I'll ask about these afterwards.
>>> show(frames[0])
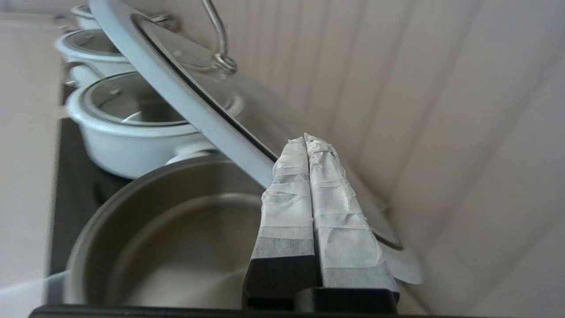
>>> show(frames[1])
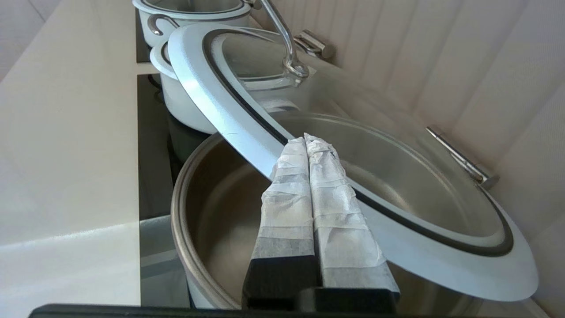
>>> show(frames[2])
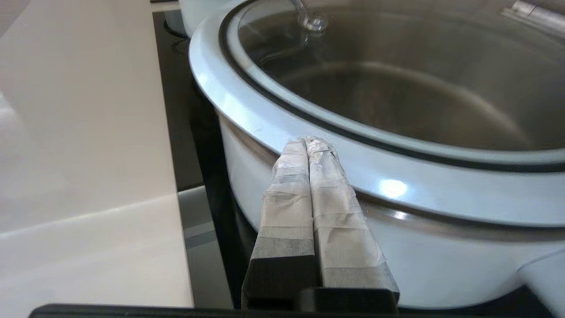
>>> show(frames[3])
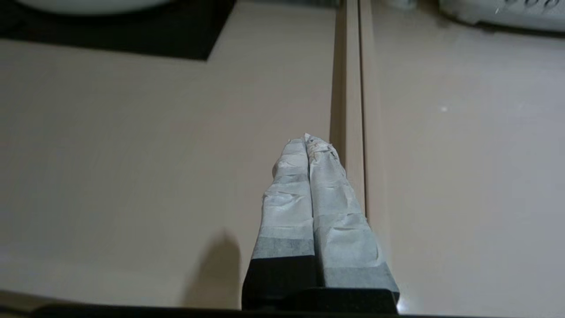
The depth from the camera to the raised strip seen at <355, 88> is 25.5 cm.
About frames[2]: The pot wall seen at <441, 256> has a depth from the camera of 13.8 cm.
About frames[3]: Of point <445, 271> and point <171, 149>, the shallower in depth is point <445, 271>.
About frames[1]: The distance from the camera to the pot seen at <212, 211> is 35.5 cm.
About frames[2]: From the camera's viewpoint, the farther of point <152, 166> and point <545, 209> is point <152, 166>.
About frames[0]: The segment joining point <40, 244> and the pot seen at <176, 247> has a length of 19.8 cm.
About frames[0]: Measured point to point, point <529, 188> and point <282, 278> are 30.9 cm apart.
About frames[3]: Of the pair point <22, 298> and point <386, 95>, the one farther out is point <386, 95>.
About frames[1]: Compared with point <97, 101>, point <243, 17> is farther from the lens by 23.8 cm.
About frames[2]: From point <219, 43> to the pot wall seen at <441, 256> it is 19.8 cm.
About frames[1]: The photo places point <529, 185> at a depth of 32.0 cm.
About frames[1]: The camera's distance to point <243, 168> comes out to 40.5 cm.
